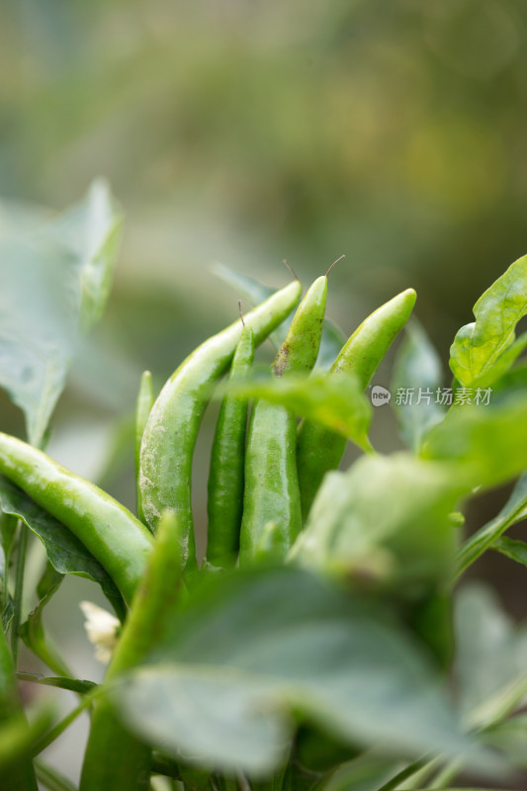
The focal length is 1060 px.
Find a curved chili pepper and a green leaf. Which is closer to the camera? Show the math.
Curved chili pepper: pixel (189, 415), depth ≈ 30.8 cm
Green leaf: pixel (283, 672), depth ≈ 22.8 cm
Compare the depths: 22.8 < 30.8
Answer: green leaf
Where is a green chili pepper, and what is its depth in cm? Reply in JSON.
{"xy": [279, 442], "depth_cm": 29.9}
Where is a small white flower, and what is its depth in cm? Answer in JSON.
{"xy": [101, 630], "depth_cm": 35.5}
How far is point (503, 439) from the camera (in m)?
0.227
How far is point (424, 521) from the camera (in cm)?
23.0
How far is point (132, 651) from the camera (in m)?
0.253
